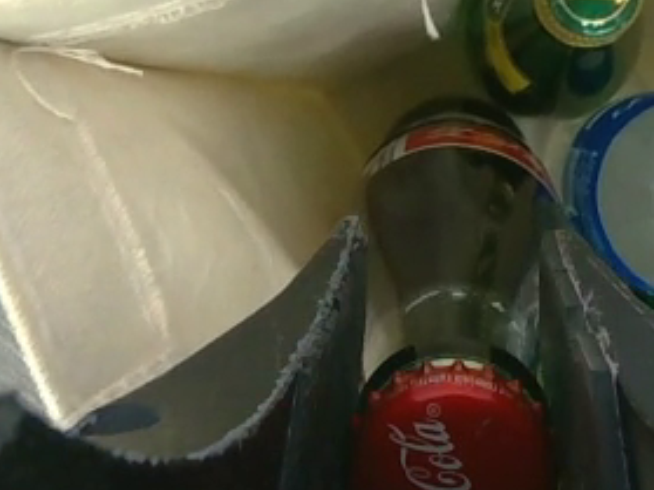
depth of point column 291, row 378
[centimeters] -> 8.8 cm
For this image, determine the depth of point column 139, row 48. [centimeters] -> 16.6 cm
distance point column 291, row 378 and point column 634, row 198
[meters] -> 0.178 m
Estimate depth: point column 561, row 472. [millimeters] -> 113 mm
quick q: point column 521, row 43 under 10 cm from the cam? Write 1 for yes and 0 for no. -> 0
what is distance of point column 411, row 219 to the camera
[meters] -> 0.159 m
